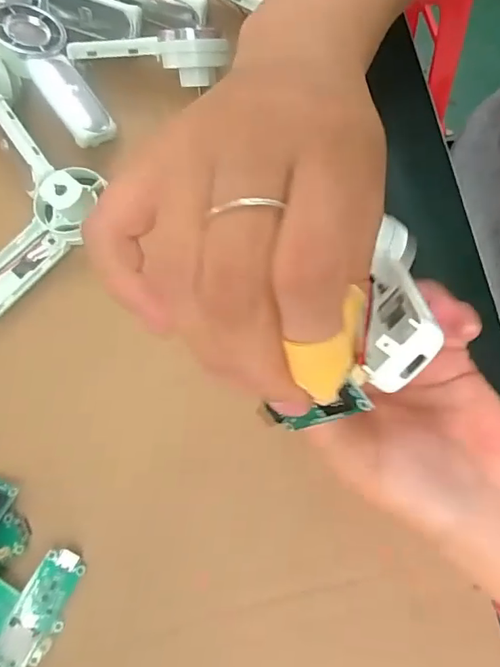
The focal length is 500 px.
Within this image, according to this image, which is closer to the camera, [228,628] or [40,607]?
[40,607]

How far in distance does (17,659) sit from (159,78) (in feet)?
0.972

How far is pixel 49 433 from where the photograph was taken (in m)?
0.272

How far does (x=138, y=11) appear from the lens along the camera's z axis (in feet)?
0.926

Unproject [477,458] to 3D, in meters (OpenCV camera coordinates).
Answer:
(0.086, 0.045, 0.188)

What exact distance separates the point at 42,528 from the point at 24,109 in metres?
0.226

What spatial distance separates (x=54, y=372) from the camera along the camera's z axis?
0.277 m

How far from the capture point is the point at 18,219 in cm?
36.2

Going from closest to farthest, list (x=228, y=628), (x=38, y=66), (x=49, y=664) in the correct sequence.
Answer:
(x=49, y=664) < (x=38, y=66) < (x=228, y=628)

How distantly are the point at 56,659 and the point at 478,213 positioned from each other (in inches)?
12.75

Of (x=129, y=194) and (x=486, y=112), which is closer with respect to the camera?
(x=129, y=194)

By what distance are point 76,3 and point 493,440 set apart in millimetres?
322

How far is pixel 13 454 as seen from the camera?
0.876 feet

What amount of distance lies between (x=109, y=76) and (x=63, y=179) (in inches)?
3.39

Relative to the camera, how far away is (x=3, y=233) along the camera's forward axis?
1.178ft

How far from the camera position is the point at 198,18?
283 mm

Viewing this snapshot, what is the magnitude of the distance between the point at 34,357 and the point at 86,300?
3.8cm

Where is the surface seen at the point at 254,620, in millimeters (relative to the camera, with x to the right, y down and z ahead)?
(5, 162, 318)

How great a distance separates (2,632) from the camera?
0.247 metres

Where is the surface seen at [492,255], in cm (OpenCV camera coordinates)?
(15.5, -5.1, 30.1)

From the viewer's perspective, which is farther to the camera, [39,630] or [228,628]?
[228,628]

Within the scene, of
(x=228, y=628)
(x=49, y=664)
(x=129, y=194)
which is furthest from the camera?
(x=228, y=628)

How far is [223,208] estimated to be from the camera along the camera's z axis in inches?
4.65
